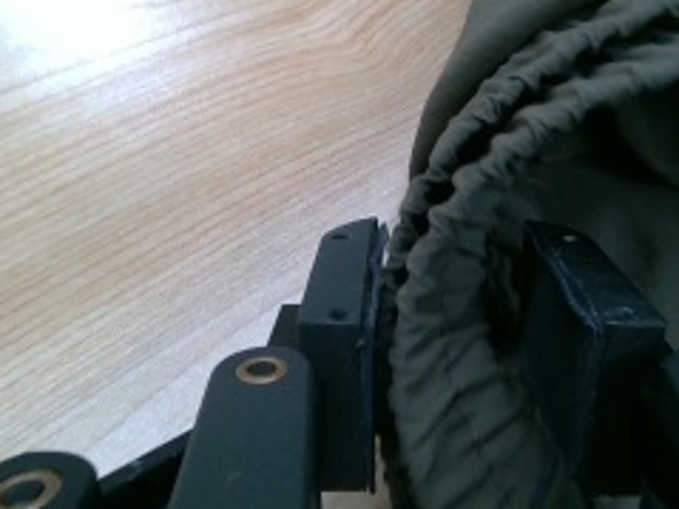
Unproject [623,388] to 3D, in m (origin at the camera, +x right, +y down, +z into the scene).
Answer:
(0.034, 0.016, 0.071)

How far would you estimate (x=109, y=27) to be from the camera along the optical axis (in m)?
0.169

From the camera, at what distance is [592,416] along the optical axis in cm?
7.3

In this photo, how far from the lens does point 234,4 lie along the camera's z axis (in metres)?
0.175

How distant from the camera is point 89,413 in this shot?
12.2 centimetres

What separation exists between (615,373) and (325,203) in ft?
0.283

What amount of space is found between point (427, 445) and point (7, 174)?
4.55 inches

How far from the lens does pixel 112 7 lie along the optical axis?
0.567ft

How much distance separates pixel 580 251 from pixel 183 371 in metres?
0.080

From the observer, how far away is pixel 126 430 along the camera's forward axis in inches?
4.76

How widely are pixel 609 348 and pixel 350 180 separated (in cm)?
8.8

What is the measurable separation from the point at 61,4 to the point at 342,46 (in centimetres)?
7.7

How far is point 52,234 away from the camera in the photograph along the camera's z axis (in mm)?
140

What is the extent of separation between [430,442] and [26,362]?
0.084 meters

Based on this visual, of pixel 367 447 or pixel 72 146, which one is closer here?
pixel 367 447

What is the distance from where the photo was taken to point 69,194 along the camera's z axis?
0.474 ft

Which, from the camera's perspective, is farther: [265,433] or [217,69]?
[217,69]

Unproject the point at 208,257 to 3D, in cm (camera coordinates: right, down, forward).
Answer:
(-2.8, 0.1, 13.8)

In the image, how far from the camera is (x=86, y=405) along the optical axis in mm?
123

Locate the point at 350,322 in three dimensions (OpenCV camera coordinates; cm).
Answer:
(0.2, 0.8, 7.6)

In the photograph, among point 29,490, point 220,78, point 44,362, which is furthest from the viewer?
point 220,78

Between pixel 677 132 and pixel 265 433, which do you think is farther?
pixel 677 132

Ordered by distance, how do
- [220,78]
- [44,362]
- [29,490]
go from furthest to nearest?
1. [220,78]
2. [44,362]
3. [29,490]
